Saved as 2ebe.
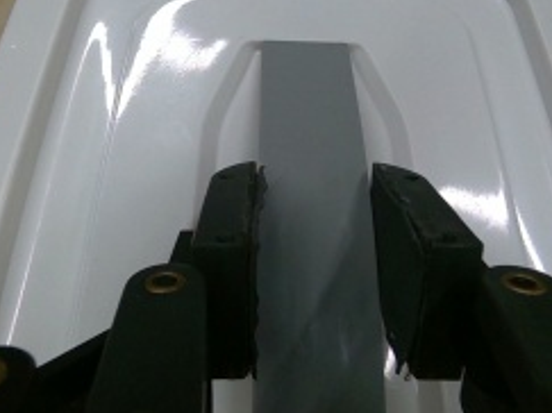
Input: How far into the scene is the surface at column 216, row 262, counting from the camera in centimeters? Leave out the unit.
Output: 7.5
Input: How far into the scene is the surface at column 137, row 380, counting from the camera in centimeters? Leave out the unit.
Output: 5.4
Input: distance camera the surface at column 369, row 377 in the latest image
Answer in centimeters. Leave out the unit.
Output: 8.7
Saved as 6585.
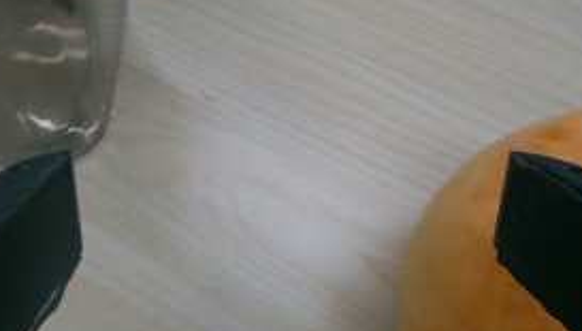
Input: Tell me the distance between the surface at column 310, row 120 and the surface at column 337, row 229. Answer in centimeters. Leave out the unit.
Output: 6.4
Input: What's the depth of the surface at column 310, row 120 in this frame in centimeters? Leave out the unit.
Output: 25.8
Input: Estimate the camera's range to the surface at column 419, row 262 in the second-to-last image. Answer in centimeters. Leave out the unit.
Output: 7.5
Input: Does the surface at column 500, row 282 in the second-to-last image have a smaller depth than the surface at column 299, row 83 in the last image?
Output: yep
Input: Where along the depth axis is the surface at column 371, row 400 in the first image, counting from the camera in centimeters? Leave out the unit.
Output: 8.5
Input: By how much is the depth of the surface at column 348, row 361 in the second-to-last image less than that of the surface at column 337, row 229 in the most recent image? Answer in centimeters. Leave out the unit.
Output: 14.1
